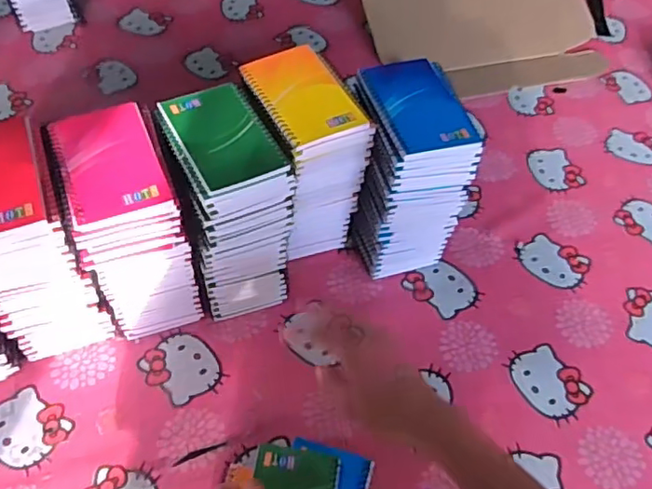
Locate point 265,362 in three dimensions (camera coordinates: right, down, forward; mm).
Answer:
(-67, 132, 662)

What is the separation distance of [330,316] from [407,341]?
0.09 metres

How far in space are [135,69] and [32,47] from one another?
188 millimetres

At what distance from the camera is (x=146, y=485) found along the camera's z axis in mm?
577

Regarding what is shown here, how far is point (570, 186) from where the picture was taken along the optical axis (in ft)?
2.78

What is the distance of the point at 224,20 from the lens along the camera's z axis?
1044mm

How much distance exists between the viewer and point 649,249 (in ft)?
2.60

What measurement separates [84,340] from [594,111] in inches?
32.60

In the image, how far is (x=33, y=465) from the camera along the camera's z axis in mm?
580

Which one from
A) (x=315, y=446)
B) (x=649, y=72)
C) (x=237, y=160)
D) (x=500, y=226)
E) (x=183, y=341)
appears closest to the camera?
(x=237, y=160)

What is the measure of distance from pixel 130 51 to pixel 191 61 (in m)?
0.11

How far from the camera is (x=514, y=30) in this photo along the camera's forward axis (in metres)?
1.02

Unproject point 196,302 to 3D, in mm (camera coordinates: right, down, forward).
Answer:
(-145, 64, 655)

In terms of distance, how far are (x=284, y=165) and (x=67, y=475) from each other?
370 millimetres

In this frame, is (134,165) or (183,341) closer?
(134,165)

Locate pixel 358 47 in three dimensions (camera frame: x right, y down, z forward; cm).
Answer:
(5.5, -34.0, 100.8)

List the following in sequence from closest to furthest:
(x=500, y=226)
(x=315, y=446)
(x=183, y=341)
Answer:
(x=315, y=446) → (x=183, y=341) → (x=500, y=226)

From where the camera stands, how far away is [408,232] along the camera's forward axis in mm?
661

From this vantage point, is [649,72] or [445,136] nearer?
[445,136]

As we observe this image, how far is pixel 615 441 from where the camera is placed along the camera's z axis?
63.7 cm

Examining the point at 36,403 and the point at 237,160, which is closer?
the point at 237,160

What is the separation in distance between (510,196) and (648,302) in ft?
0.72

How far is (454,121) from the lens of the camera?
58.1cm
